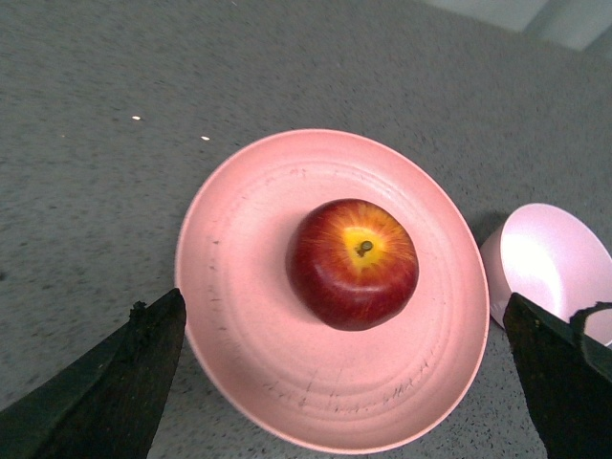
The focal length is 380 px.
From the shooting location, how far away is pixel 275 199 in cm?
29.1

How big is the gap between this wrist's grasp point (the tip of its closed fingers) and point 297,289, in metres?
0.124

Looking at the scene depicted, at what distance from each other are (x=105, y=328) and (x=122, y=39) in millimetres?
243

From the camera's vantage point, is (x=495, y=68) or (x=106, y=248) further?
(x=495, y=68)

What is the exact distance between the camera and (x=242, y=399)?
0.211 meters

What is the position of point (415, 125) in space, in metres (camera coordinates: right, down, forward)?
(0.111, -0.111, 0.385)

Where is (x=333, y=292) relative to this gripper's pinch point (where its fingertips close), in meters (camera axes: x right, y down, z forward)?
(0.005, 0.012, 0.106)

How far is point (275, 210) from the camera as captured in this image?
288mm

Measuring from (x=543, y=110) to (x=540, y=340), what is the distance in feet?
1.613

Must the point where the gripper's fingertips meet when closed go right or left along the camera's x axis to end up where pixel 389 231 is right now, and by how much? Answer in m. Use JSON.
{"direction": "right", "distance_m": 0.039}

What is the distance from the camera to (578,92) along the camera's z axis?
51.8cm

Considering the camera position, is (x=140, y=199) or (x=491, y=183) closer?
(x=140, y=199)

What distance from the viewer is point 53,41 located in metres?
0.299

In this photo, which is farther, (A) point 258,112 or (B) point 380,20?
(B) point 380,20

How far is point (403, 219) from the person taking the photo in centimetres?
32.1

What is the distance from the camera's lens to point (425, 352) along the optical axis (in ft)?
0.912

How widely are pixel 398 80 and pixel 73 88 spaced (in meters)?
0.306

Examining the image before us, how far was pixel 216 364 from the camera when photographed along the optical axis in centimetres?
21.5

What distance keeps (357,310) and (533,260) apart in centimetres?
23.2

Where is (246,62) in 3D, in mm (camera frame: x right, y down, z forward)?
(-55, -160, 352)

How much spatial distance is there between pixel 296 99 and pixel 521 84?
321mm

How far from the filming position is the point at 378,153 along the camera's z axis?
12.43 inches

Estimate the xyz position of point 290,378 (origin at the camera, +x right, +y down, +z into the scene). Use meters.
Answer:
(-0.010, 0.090, 0.241)

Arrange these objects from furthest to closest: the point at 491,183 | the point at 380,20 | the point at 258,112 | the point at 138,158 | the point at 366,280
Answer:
1. the point at 380,20
2. the point at 491,183
3. the point at 258,112
4. the point at 138,158
5. the point at 366,280

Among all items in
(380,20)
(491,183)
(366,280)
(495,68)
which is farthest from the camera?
(495,68)

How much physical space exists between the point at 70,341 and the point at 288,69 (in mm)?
290

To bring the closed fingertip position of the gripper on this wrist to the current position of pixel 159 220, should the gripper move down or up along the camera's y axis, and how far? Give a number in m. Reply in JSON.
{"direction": "up", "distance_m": 0.029}
